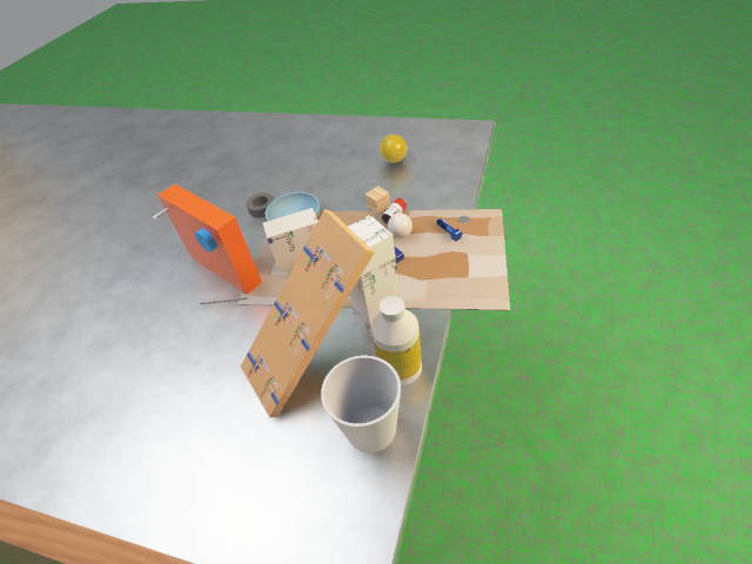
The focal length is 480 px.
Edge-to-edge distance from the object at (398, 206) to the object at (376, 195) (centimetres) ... 1.0 cm
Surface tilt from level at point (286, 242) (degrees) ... 90°
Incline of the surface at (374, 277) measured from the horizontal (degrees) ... 90°
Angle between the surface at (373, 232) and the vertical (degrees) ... 90°
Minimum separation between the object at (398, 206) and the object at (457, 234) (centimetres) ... 6.9 cm
